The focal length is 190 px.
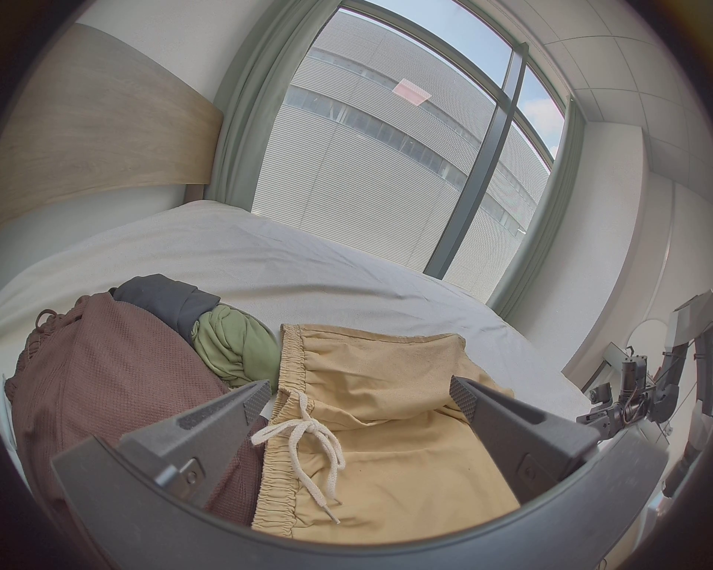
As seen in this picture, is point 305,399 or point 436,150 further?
point 436,150

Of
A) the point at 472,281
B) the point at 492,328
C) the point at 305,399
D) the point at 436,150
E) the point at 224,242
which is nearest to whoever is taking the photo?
the point at 305,399

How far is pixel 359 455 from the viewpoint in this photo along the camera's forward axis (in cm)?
15.9

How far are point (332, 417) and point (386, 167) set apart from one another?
1.297 m

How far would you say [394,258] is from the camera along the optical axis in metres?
1.398

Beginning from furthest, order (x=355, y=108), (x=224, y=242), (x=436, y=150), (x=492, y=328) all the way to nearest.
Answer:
1. (x=436, y=150)
2. (x=355, y=108)
3. (x=492, y=328)
4. (x=224, y=242)

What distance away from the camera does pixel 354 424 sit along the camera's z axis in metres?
0.178

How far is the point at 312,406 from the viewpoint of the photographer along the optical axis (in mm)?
165

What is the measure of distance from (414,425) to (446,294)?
900 millimetres

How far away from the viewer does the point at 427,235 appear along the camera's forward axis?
4.522 ft

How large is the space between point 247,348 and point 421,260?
1.443m

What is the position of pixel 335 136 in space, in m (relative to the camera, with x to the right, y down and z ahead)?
(-0.121, -0.873, 0.953)

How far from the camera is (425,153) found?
1.103m

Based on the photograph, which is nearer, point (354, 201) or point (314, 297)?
point (314, 297)

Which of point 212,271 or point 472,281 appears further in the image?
point 472,281

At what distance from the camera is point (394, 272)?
968 millimetres

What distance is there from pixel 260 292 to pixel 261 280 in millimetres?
46

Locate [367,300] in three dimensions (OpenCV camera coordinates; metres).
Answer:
(0.031, 0.042, 0.529)

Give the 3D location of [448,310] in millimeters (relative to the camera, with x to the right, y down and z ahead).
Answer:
(391, 107, 763)

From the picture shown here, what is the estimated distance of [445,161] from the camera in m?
1.152

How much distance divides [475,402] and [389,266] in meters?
1.004

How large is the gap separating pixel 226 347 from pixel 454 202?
1.598 meters

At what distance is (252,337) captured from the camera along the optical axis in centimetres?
20.7
